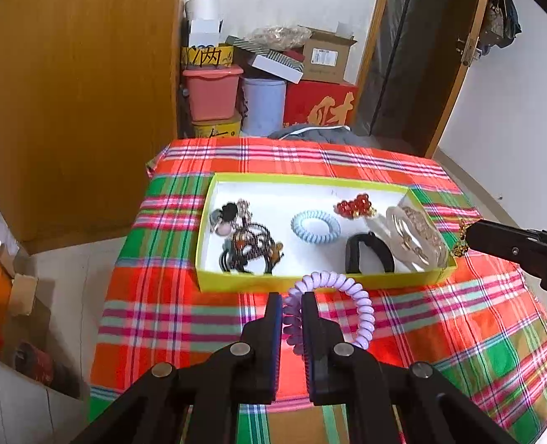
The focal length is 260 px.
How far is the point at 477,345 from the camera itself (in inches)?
7.49

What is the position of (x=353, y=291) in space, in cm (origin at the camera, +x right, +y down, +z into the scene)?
(4.3, 3.8, 13.1)

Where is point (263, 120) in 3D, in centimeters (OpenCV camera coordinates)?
(-4.6, -43.4, 102.9)

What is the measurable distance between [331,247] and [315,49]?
1.033m

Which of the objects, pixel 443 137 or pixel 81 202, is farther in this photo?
pixel 443 137

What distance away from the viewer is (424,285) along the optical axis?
250 millimetres

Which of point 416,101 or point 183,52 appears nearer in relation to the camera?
point 183,52

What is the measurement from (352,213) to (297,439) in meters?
0.257

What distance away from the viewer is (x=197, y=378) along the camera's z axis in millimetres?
68

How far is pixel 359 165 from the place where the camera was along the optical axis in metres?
0.431

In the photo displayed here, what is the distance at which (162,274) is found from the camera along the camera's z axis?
0.760 ft

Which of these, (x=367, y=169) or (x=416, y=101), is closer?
(x=367, y=169)

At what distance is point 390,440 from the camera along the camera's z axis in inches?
1.46

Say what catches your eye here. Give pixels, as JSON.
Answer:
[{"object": "lilac spiral coil hair tie", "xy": [329, 307]}]

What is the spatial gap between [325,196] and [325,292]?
0.482 ft

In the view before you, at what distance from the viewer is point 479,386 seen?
154 mm

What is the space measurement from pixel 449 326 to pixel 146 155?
81.7cm

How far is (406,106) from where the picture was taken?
68.02 inches
